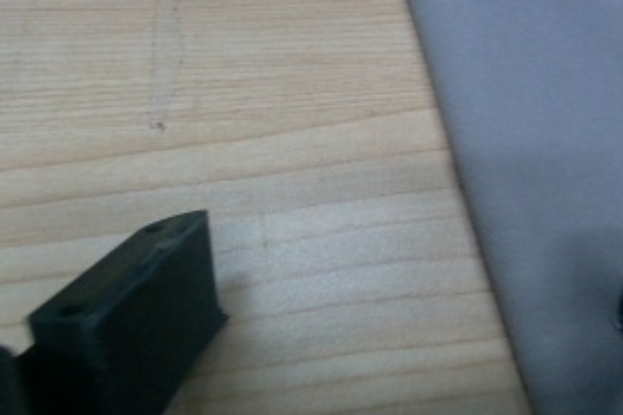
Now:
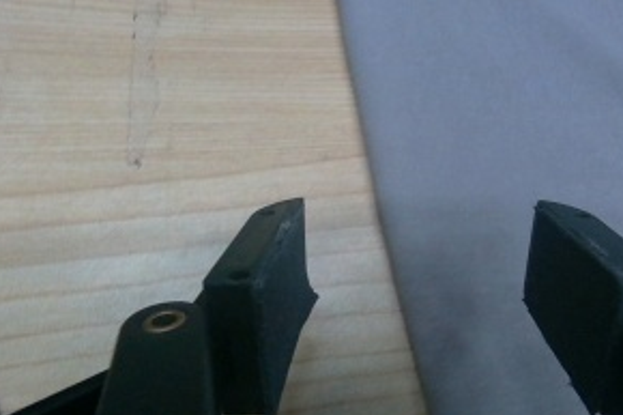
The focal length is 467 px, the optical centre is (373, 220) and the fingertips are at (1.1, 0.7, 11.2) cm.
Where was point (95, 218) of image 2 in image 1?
[115, 189]
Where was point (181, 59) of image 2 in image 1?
[208, 8]
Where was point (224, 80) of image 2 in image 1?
[256, 30]
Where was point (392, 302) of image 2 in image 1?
[471, 280]
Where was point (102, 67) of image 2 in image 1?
[123, 22]
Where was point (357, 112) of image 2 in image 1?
[418, 60]
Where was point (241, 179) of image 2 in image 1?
[277, 141]
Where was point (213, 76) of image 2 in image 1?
[244, 26]
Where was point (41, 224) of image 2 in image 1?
[59, 197]
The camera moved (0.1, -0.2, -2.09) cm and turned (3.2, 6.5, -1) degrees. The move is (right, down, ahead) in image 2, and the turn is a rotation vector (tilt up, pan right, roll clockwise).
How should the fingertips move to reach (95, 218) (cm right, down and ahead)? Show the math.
Same point in image 1: (115, 189)
Lens distortion: small
Corrected for the turn = (115, 189) rotated by (-3.2, -6.5, 1) degrees = (42, 209)
Disparity in x = 42 - 95 = -53 px
Pixels from centre = 42 - 373 = -331 px
Depth = (focal length * move right - pixels from centre * move ahead) / disparity = (467 * 0.1 - (-331) * (-2.09)) / (-53) = (46.7 - 691.79) / (-53) = -645.09 / (-53) = 12.2 cm
Right of the camera = (x - centre x) * depth / focal length = (95 - 373) * 12.2 / 467 = -7.3 cm
Down from the camera = (y - centre y) * depth / focal length = (218 - 220) * 12.2 / 467 = -0.1 cm
From the fingertips = (right, down, depth) - fingertips = (-7.3, -0.1, 12.2) - (1.1, 0.7, 11.2) = (-8.4, -0.8, 1.0) cm
Would the fingertips close on that exact spot? no
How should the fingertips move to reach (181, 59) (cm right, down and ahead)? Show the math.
Same point in image 1: (208, 8)
Lens distortion: small
Corrected for the turn = (208, 8) rotated by (-3.2, -6.5, 1) degrees = (154, 26)
Disparity in y = 26 - 59 = -33 px
Pixels from centre = 26 - 220 = -194 px
Depth = (focal length * move down - pixels from centre * move ahead) / disparity = (467 * (-0.2) - (-194) * (-2.09)) / (-33) = (-93.4 - 405.46) / (-33) = -498.86 / (-33) = 15.1 cm
Right of the camera = (x - centre x) * depth / focal length = (181 - 373) * 15.1 / 467 = -6.2 cm
Down from the camera = (y - centre y) * depth / focal length = (59 - 220) * 15.1 / 467 = -5.2 cm
From the fingertips = (right, down, depth) - fingertips = (-6.2, -5.2, 15.1) - (1.1, 0.7, 11.2) = (-7.3, -5.9, 3.9) cm
Would the fingertips close on that exact spot? no
